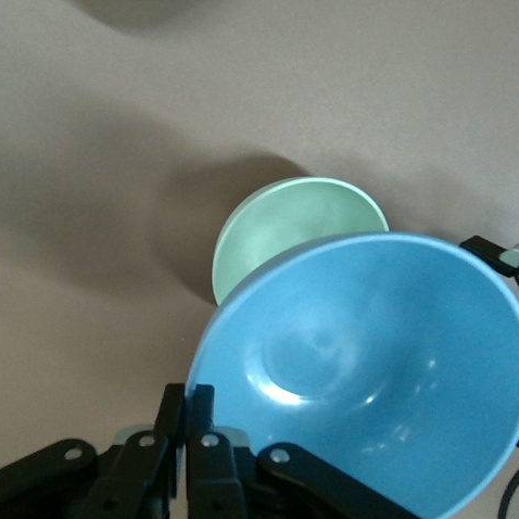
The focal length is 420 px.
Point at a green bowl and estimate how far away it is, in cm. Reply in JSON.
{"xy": [288, 230], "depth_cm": 32.9}
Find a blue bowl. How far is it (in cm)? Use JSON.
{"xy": [374, 364], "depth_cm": 19.8}
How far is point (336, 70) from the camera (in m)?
0.303
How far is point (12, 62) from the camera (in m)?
0.267
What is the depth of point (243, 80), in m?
0.296
